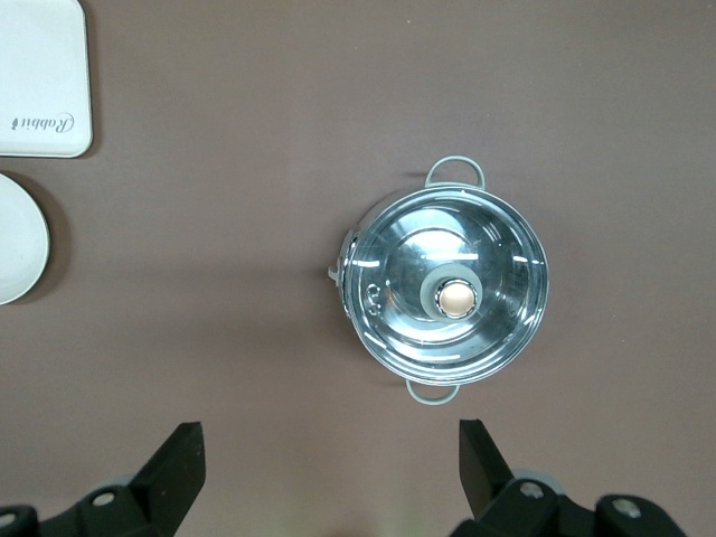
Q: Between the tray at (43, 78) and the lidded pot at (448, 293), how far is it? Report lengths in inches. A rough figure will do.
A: 25 inches
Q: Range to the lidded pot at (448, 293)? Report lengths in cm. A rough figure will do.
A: 46 centimetres
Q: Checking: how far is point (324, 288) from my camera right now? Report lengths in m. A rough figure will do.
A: 0.65 metres
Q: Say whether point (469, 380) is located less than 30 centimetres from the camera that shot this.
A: no
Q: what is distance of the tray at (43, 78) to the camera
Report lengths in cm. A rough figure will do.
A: 60 centimetres
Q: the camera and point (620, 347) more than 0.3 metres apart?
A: yes
